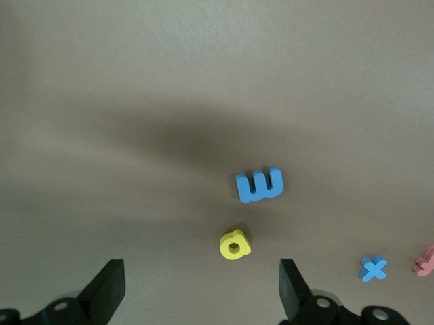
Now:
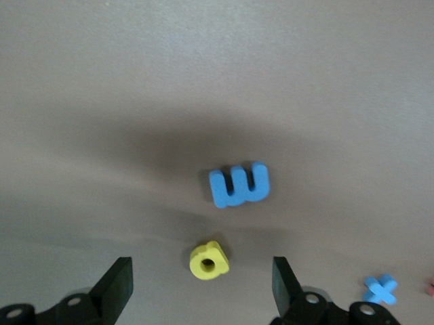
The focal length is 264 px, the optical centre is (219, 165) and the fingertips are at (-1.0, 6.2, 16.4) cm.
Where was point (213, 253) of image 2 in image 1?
[238, 239]
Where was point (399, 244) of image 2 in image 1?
[389, 230]
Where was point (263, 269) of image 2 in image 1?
[278, 251]
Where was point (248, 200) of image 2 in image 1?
[266, 196]
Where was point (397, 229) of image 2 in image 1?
[387, 218]
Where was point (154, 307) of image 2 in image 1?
[189, 281]
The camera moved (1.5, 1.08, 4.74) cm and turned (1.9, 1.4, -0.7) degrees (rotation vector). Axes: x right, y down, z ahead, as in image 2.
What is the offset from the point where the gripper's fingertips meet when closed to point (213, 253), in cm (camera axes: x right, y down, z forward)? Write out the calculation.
Same point in image 1: (238, 239)
Lens distortion: small
Corrected for the turn = (238, 239) rotated by (-1.9, -1.4, 0.7) degrees = (231, 249)
Disparity in x = 231 - 213 = 18 px
Pixels from centre = 231 - 219 = 12 px
Depth = (focal length × move right - pixels from centre × move ahead) / disparity = (264 × 1.5 - 12 × 4.74) / 18 = (396 - 56.88) / 18 = 339.12 / 18 = 18.8 cm
Right of the camera = (x - centre x) × depth / focal length = (213 - 219) × 18.8 / 264 = -0.4 cm
Down from the camera = (y - centre y) × depth / focal length = (253 - 165) × 18.8 / 264 = 6.3 cm
Offset = (right, down, depth) - fingertips = (-0.4, 6.3, 18.8) - (-1.0, 6.2, 16.4) = (0.6, 0.1, 2.4) cm
If I closed now, would that point be between the fingertips? no
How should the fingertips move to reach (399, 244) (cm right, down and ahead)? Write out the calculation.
Same point in image 1: (389, 230)
Lens distortion: small
Corrected for the turn = (389, 230) rotated by (-1.9, -1.4, 0.7) degrees = (381, 240)
Disparity in x = 381 - 399 = -18 px
Pixels from centre = 381 - 219 = 162 px
Depth = (focal length × move right - pixels from centre × move ahead) / disparity = (264 × 1.5 - 162 × 4.74) / (-18) = (396 - 767.88) / (-18) = -371.88 / (-18) = 20.7 cm
Right of the camera ≈ 14.4 cm
Down from the camera ≈ 6.3 cm
Offset = (right, down, depth) - fingertips = (14.4, 6.3, 20.7) - (-1.0, 6.2, 16.4) = (15.4, 0.1, 4.3) cm
If I closed now, would that point be between the fingertips? no
